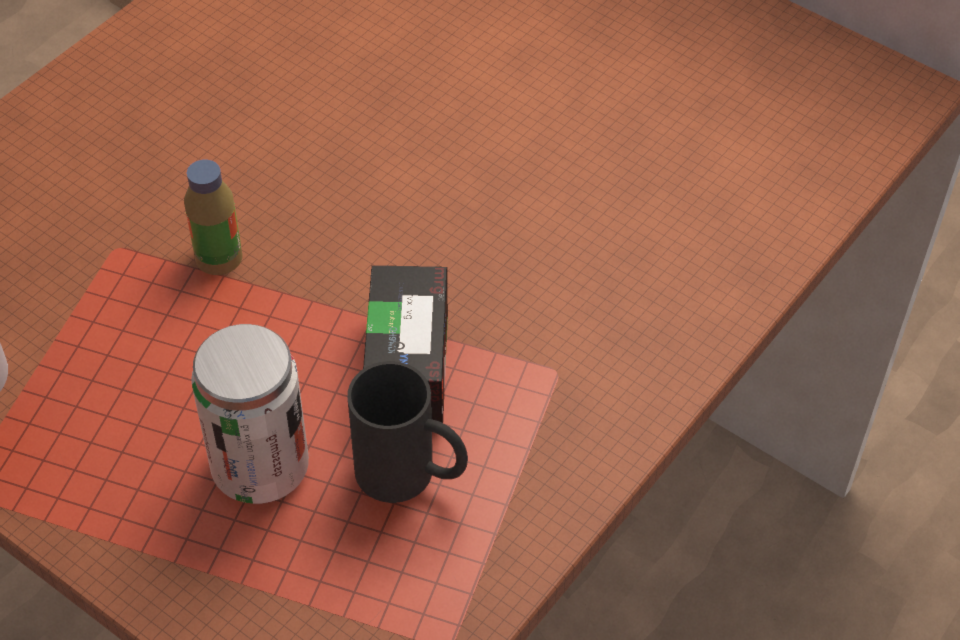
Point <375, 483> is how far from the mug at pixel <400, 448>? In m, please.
0.06
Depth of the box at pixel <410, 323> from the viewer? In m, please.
1.43
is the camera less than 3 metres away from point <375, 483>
Yes
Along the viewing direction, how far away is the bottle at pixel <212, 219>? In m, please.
1.49
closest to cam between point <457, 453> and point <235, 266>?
point <457, 453>
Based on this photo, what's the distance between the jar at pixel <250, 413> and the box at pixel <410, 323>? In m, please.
0.19
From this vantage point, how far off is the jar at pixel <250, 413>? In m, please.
1.29
